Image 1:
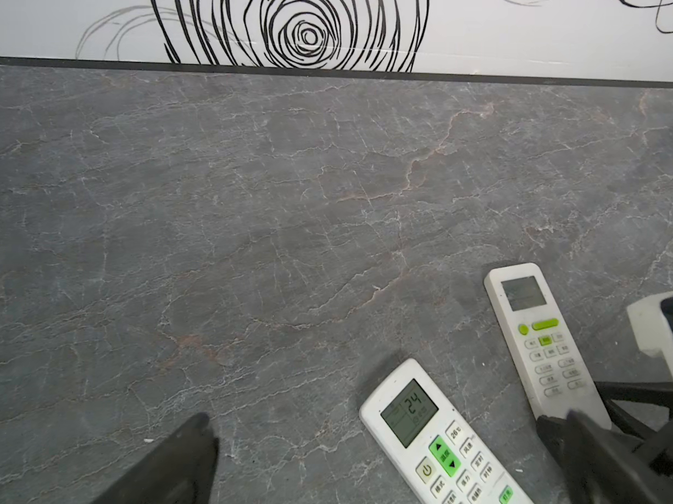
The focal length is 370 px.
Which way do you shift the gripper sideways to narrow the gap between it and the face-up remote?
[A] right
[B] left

[A] right

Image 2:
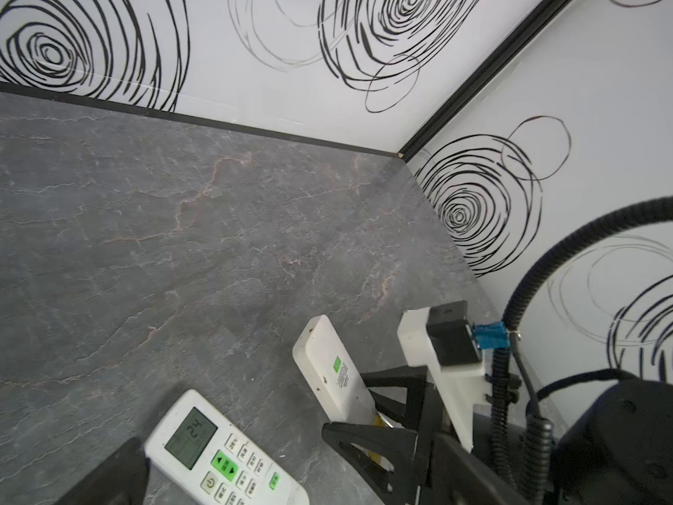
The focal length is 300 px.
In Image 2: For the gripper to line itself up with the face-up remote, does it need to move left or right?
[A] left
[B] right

[A] left

